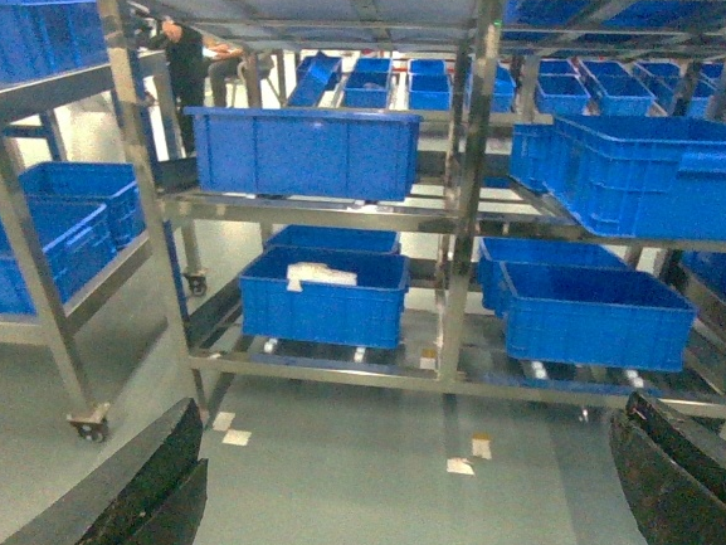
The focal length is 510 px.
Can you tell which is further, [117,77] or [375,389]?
[375,389]

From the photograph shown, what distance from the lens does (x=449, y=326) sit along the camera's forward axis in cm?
111.1

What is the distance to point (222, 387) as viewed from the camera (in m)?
1.55

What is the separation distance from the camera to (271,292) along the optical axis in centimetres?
128.2

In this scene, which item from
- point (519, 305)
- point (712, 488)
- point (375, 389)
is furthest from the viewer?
point (375, 389)

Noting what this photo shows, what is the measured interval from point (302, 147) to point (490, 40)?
1.334 feet

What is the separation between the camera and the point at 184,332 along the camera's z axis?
47.97 inches

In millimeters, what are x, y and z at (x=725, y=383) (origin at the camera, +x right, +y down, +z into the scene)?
(881, 270, 1213)

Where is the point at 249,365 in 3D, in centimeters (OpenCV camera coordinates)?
(-27.7, 22.9, 124.3)

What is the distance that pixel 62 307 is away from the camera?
3.876 feet

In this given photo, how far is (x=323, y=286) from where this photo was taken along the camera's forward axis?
1.26 metres

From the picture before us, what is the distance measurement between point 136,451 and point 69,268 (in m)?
1.36

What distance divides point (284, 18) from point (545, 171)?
697 mm

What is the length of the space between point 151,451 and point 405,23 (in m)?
1.17

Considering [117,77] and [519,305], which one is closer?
[117,77]

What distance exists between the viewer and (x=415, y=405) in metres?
1.49

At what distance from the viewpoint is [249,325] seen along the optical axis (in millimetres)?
1326

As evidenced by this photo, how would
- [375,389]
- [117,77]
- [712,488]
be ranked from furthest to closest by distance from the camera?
[375,389] → [117,77] → [712,488]

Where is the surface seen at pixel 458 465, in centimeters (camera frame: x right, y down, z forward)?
(24.8, 50.1, 130.0)

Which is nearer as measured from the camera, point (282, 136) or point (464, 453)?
point (282, 136)

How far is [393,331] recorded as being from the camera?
1.28 m

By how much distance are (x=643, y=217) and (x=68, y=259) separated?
125.5cm

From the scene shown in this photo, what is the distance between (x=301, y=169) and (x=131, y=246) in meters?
0.74
